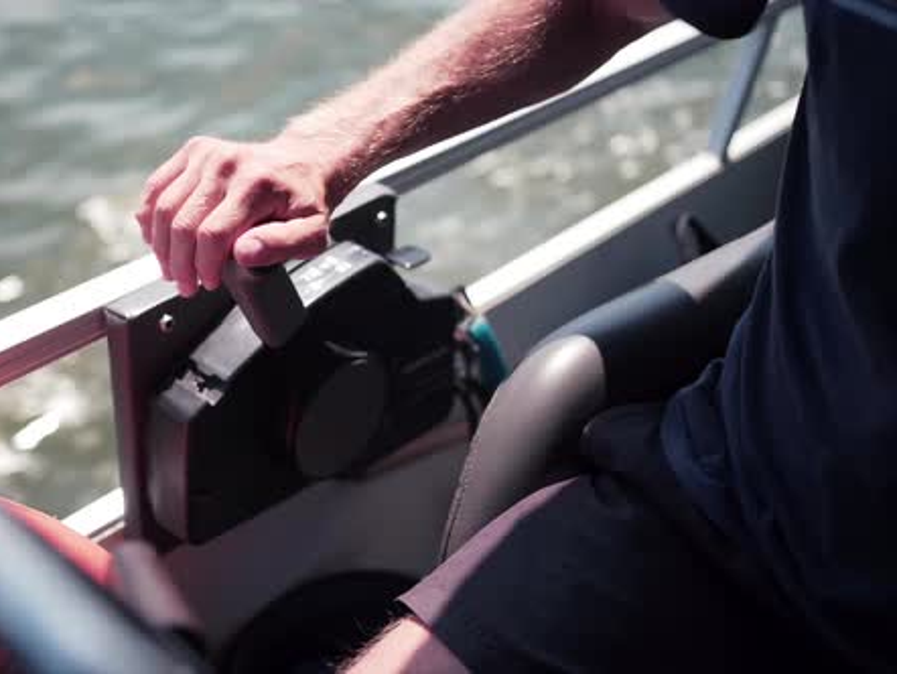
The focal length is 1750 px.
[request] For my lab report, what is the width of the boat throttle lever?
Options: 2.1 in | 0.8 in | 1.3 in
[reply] 1.3 in
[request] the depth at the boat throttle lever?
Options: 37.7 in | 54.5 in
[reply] 37.7 in
